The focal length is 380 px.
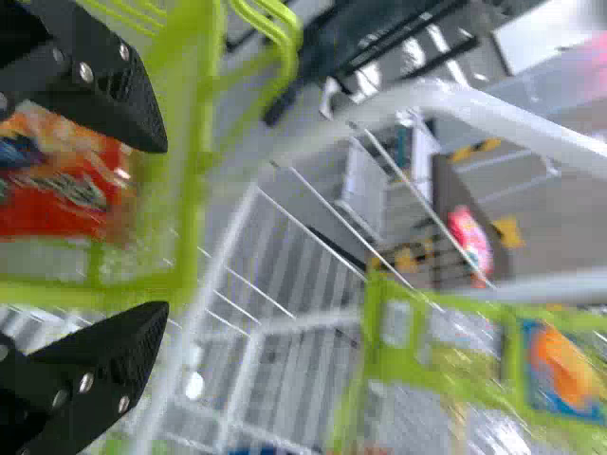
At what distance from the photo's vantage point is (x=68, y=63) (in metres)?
0.109

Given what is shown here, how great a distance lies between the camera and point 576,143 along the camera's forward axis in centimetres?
25.4

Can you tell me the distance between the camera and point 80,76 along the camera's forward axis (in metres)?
0.113

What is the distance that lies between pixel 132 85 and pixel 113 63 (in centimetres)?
1.2

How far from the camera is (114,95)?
13.2cm

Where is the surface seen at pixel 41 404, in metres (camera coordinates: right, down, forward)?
(-0.073, 0.049, 0.102)

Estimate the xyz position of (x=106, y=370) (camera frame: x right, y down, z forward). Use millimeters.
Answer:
(-67, 49, 124)

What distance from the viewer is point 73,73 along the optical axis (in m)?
0.111

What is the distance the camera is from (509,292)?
0.441m

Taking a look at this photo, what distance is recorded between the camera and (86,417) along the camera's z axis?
11.6 cm

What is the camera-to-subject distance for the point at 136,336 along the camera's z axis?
142 millimetres

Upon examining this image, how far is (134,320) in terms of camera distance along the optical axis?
0.492 ft

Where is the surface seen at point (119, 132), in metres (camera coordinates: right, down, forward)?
(-0.073, -0.037, 0.145)
